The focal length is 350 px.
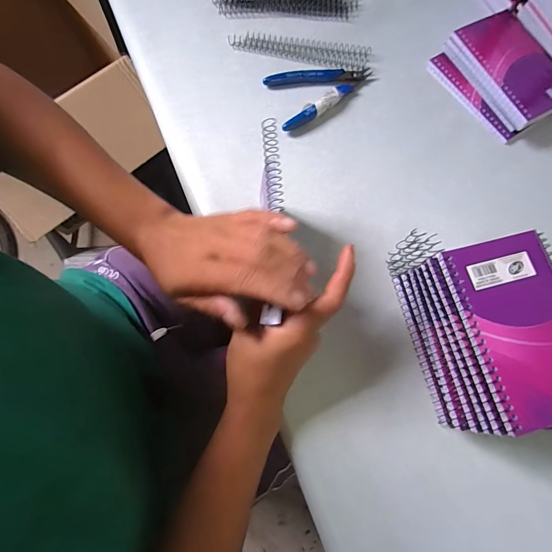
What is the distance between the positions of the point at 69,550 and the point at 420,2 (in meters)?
0.605

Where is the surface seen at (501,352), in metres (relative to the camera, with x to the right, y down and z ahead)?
(0.158, 0.053, 0.241)

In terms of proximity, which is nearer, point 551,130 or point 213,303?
point 213,303

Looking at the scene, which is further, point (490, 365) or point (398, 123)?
point (398, 123)

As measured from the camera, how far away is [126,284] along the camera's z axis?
1.443 ft

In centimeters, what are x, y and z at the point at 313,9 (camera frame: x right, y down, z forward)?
(4.6, -32.9, 40.7)

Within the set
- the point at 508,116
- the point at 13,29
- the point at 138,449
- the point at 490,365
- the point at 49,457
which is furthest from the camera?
the point at 13,29

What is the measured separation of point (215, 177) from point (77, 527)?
0.937 ft

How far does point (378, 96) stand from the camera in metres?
0.377

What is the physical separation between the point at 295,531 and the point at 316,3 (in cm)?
119.0

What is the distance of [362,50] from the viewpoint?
0.387 meters

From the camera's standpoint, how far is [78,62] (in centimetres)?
58.8

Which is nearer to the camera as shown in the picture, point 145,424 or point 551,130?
point 145,424

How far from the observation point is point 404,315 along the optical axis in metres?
0.315

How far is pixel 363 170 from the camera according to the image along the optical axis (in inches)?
14.09

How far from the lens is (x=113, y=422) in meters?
0.269

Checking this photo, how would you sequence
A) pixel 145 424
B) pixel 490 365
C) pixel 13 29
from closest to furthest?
pixel 490 365 < pixel 145 424 < pixel 13 29

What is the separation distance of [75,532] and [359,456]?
0.667 feet

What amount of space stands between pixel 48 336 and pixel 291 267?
172 mm

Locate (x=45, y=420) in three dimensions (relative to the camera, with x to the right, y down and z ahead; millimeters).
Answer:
(-134, 84, 216)

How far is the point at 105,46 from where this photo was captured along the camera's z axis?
56.7cm

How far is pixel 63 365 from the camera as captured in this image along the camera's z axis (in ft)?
0.807

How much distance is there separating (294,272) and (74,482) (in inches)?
7.09
